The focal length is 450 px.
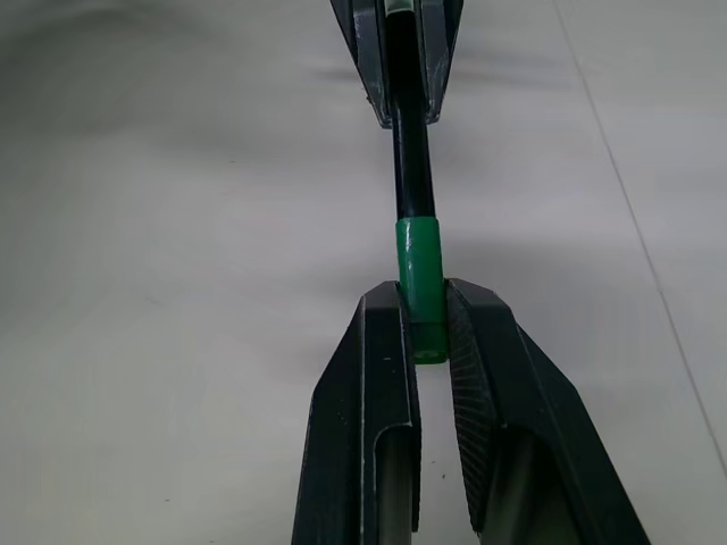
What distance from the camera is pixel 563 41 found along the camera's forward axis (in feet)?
1.208

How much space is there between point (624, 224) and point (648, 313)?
2.48 inches

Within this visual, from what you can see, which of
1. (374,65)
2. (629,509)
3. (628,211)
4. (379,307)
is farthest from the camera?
(628,211)

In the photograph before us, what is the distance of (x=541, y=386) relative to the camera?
64 millimetres

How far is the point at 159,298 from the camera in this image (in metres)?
0.210

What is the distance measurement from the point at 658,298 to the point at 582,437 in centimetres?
25.9

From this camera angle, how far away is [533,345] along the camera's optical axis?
7.0 centimetres

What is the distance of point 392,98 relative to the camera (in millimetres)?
117

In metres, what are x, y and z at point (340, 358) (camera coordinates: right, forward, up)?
(-0.003, 0.072, -0.014)

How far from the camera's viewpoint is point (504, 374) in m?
0.065

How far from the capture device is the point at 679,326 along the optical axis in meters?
0.263

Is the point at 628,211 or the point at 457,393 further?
the point at 628,211

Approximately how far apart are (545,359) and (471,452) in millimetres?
19

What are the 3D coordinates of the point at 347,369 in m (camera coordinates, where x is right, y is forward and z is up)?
(-0.002, 0.069, -0.015)

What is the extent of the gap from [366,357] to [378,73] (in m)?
0.081

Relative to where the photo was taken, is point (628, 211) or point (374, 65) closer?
point (374, 65)

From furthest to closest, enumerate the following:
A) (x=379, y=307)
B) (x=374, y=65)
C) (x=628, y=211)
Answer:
(x=628, y=211) > (x=374, y=65) > (x=379, y=307)

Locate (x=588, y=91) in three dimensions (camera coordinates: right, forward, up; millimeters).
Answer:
(180, 345, 141)

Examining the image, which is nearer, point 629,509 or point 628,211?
point 629,509

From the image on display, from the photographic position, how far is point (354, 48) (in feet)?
0.381

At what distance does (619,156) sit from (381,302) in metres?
0.313

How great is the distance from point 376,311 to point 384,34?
77mm

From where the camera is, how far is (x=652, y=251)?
0.286 m
